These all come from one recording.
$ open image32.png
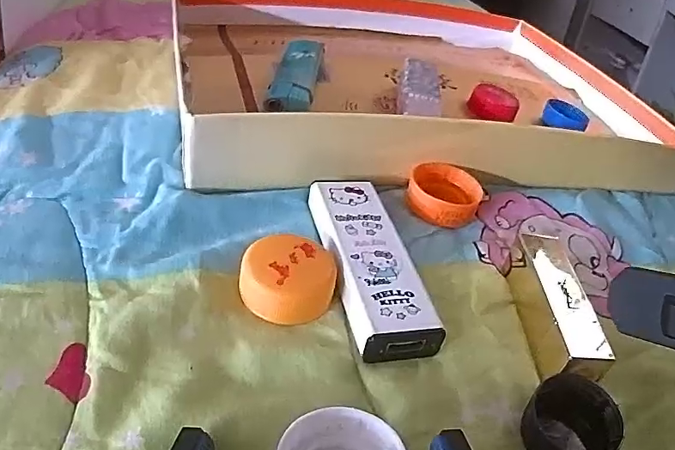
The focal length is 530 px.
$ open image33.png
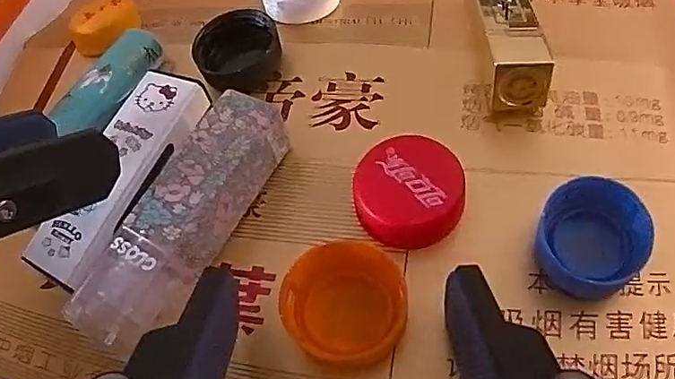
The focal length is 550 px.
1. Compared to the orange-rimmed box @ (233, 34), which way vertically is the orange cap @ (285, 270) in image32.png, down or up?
down
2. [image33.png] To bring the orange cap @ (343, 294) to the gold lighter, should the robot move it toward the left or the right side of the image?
right
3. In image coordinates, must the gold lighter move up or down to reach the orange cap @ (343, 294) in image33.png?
down
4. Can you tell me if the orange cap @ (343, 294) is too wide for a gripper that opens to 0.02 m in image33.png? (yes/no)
yes
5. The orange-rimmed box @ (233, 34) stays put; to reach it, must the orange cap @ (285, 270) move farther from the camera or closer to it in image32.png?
farther
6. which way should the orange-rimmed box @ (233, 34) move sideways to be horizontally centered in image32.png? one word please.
right
